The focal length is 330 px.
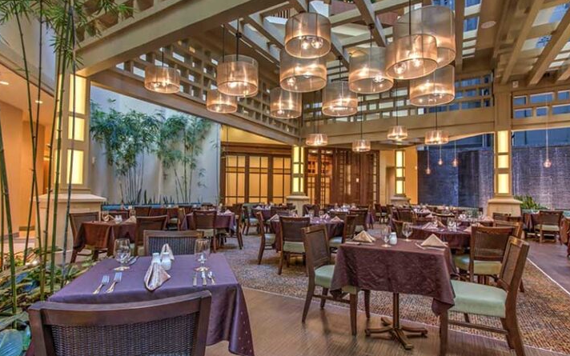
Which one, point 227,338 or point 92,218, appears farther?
point 92,218

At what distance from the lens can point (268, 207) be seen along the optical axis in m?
8.84

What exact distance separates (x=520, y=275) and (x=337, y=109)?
160 inches

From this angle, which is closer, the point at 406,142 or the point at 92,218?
the point at 92,218

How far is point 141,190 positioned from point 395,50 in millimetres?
8295

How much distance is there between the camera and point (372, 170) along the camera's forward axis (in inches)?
525

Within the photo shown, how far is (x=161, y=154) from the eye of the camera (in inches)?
387

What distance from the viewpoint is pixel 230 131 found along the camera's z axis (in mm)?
11905

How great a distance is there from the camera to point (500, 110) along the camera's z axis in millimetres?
8304

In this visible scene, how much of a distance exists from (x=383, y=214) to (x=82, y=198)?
1012 centimetres

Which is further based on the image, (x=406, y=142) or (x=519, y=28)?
(x=406, y=142)

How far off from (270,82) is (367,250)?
8.01 meters

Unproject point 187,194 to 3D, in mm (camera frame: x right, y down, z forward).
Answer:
(-3180, 523, 10660)

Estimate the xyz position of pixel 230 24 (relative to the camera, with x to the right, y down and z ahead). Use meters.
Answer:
(-1.02, -2.89, 6.12)

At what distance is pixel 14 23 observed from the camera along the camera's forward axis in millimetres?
5346

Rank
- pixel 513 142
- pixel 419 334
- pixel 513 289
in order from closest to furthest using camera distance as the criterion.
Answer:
pixel 513 289 < pixel 419 334 < pixel 513 142

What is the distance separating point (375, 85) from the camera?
5264 millimetres

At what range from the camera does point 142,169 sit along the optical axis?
9.70 meters

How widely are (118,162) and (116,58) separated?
15.9 feet

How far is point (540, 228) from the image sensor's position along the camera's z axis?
26.1 ft

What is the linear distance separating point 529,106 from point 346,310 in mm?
7998

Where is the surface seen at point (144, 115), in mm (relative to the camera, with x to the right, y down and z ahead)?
(-3951, -1756, 9148)

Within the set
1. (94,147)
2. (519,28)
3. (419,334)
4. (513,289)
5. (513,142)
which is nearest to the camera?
(513,289)
